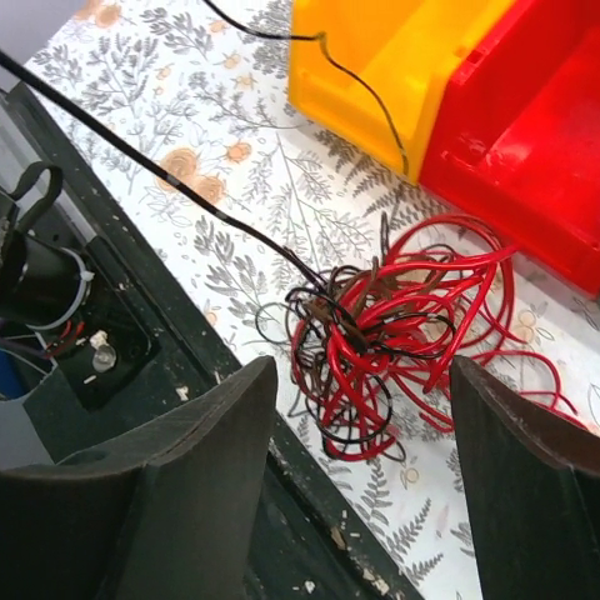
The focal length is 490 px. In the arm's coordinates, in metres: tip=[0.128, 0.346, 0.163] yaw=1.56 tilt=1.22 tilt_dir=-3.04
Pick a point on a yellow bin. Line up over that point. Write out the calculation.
Yellow bin: pixel (404, 46)
Where the gripper would land: (437, 418)
Gap right in the picture: about -0.012 m
Gap up in the picture: about 0.268 m
Picture right, in the arm's axes = (cos(yaw), sin(yaw)) = (cos(1.56), sin(1.56)) = (0.011, 1.000)
Picture up, in the arm's axes = (-sin(yaw), cos(yaw)) = (-1.000, 0.011)
Move = gap right * picture right + gap up * picture up = -0.012 * (0.011, 1.000) + 0.268 * (-1.000, 0.011) = (-0.268, -0.009) m
New position = tip + move = (0.128, 0.346) + (-0.268, -0.009) = (-0.140, 0.337) m
Distance to move = sqrt((-0.268)^2 + (-0.009)^2) = 0.268 m
Lined up before the move (within 0.02 m)? 0.268 >= 0.02, so no
